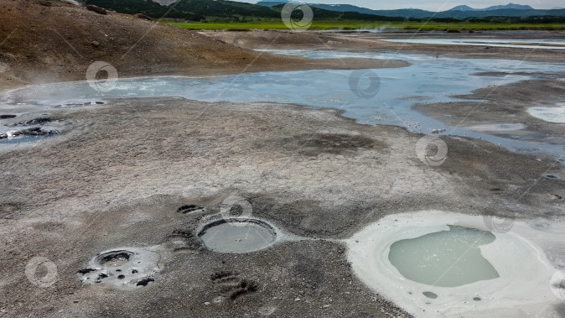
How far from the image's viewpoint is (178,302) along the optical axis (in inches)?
201

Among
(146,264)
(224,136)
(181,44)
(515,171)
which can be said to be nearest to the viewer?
(146,264)

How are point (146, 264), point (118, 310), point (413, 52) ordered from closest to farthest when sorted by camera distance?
1. point (118, 310)
2. point (146, 264)
3. point (413, 52)

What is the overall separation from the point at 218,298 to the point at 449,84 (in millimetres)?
19758

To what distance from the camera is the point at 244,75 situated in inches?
1000

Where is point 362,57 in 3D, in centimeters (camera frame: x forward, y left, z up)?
(3639, -680, 862)

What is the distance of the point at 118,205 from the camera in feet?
25.2

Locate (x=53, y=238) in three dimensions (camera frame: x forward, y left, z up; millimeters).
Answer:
(6509, 3475, -1207)

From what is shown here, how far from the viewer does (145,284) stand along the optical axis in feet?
17.9

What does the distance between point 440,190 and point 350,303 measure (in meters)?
4.08

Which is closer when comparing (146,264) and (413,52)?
(146,264)

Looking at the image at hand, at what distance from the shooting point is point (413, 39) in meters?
63.7

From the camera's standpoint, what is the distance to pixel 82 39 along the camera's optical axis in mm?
26649

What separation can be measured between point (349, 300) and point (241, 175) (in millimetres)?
4420

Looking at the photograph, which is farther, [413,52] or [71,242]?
[413,52]

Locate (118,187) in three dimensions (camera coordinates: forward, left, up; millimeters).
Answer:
(8411, 3212, -558)

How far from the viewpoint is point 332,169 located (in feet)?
31.2

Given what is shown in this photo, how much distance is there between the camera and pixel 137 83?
22.1 meters

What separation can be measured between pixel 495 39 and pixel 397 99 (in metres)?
55.2

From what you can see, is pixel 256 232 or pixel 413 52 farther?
pixel 413 52

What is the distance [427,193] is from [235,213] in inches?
146

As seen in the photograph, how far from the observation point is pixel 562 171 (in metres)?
9.37

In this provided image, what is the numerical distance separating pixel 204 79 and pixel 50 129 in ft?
38.3
